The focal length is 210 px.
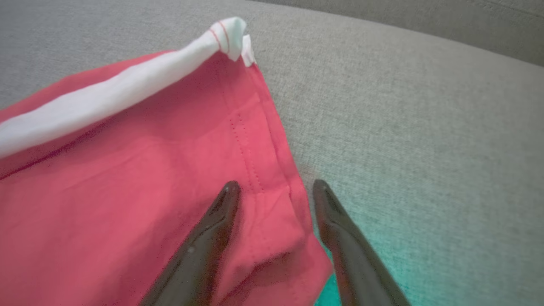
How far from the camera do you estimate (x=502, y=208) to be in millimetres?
91

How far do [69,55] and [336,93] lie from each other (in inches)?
7.05

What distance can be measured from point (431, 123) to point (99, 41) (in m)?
0.215

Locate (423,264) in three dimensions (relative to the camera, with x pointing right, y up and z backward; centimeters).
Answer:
(6.3, -3.9, -8.5)

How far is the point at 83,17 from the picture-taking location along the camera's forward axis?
152mm

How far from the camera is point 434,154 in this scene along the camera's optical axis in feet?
0.330

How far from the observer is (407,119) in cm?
10.8

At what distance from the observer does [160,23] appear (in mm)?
144

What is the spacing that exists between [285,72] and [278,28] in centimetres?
4.1

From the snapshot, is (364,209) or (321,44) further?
(321,44)

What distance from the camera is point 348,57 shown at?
0.125 m

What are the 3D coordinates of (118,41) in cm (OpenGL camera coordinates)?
(-10.5, 8.8, -13.8)

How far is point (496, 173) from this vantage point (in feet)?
0.317

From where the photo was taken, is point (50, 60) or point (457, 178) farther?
point (50, 60)

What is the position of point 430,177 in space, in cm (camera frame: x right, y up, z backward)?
(7.4, -0.3, -9.7)

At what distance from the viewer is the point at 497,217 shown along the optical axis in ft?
0.294

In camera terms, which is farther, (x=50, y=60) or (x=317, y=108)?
(x=50, y=60)

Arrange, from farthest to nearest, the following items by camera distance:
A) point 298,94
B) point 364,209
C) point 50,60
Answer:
point 50,60 → point 298,94 → point 364,209

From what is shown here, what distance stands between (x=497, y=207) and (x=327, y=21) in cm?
14.4

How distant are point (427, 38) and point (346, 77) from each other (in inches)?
2.76

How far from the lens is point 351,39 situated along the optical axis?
0.132m

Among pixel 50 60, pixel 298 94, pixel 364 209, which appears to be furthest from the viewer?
pixel 50 60

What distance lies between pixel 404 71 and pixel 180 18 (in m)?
0.153
